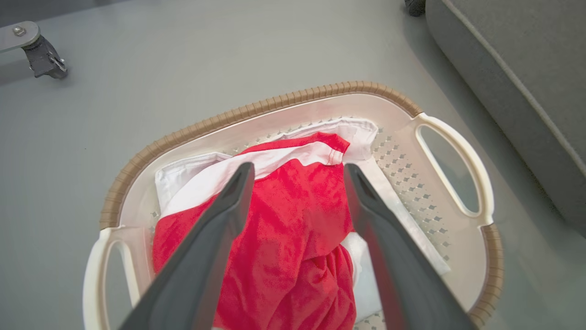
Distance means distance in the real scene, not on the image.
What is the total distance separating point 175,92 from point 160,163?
8.90 inches

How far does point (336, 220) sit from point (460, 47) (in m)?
0.37

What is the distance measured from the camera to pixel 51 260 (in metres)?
0.26

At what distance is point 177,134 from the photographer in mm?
184

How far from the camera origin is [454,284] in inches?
7.75

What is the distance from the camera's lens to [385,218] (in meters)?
0.07

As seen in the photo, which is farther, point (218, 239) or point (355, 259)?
point (355, 259)

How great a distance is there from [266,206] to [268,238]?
3.2 cm

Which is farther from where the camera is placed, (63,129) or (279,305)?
(63,129)

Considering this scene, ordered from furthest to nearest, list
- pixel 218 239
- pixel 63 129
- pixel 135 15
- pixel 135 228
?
pixel 135 15 > pixel 63 129 > pixel 135 228 > pixel 218 239

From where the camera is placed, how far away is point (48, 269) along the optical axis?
0.26 meters

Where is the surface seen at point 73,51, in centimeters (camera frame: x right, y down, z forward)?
(-38.5, -18.5, 37.0)

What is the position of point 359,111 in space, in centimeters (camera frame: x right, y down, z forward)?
(7.3, -5.1, 24.8)

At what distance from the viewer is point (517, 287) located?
0.32 m

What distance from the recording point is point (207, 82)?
0.38m

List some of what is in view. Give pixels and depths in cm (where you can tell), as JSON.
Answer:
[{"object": "basket", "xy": [257, 107], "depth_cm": 20.1}, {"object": "caster", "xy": [44, 59]}, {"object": "seat", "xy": [513, 59], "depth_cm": 30.0}]

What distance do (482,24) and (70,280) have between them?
665 mm

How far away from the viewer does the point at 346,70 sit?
0.42 meters
